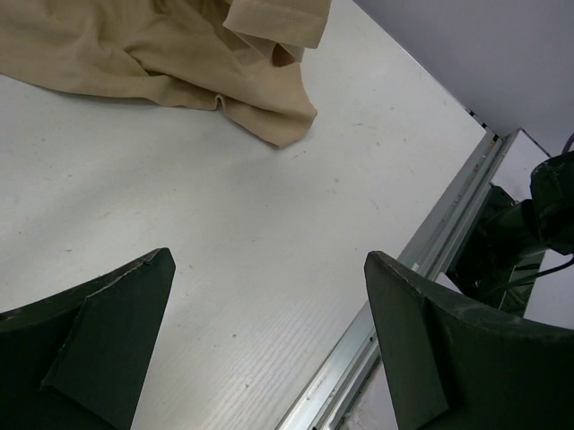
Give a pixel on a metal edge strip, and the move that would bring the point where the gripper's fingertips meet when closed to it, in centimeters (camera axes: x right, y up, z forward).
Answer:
(430, 260), offset (17.7, -3.1, 25.1)

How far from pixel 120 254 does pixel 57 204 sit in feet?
0.20

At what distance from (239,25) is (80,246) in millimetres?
200

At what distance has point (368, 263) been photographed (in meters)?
0.15

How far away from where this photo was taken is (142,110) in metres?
0.34

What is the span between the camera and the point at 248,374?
0.27 meters

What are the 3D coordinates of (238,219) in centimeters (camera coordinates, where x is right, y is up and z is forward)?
(-3.9, -0.1, 32.5)

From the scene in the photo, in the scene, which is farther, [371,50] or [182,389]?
[371,50]

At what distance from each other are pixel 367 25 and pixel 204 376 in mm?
575

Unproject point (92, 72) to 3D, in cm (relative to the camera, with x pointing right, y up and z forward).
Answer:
(-16.3, 12.7, 30.3)

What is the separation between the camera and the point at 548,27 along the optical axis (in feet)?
1.71

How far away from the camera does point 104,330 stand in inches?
3.75

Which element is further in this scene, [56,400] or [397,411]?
[397,411]

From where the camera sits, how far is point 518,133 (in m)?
0.61

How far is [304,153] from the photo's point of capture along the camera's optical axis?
0.39 m

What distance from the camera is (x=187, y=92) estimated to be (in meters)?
0.36

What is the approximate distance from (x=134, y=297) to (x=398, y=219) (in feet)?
1.14

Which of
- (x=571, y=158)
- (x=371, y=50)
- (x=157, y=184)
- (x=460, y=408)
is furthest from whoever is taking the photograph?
(x=371, y=50)
